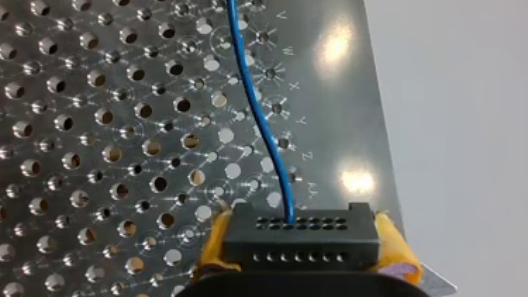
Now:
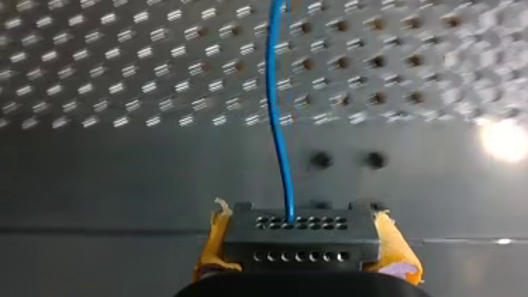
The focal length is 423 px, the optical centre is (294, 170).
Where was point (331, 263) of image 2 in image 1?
moved
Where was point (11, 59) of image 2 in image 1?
out of view
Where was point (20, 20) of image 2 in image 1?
out of view
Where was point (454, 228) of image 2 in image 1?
out of view
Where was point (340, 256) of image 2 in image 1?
moved
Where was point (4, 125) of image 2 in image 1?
out of view
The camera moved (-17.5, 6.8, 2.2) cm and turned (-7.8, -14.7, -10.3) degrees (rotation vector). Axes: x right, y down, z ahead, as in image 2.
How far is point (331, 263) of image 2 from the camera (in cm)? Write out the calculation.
Match in image 1: it moved, so can't triangulate
Estimated depth ≈ 11.0 cm
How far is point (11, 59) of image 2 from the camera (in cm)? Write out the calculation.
Match in image 1: out of view, so can't triangulate
Estimated depth ≈ 25.5 cm
